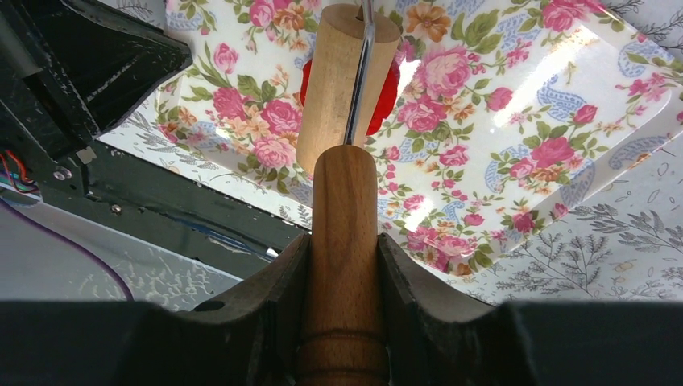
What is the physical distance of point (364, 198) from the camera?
13.8 centimetres

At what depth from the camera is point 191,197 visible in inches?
13.01

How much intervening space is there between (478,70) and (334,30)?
0.10 meters

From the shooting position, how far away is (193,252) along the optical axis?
1.259 ft

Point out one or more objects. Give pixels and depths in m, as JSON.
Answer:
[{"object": "roller", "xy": [330, 96], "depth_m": 0.178}]

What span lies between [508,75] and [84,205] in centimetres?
40.7

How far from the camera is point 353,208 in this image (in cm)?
13.2

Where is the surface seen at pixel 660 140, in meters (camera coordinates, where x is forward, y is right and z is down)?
(0.207, 0.190, -0.034)

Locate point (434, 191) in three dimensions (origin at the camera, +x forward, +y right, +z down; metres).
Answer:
(0.275, 0.071, -0.004)

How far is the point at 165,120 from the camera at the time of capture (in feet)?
0.89

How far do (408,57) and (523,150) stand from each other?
0.10 metres

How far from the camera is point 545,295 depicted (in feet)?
1.13

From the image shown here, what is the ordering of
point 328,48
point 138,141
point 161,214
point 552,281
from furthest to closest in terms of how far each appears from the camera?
point 161,214
point 552,281
point 138,141
point 328,48

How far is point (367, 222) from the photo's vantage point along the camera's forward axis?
5.15 inches

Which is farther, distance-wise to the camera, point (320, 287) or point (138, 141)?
point (138, 141)

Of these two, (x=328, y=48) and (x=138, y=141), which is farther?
(x=138, y=141)

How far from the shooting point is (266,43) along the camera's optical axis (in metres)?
0.22

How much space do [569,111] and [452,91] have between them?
0.07m
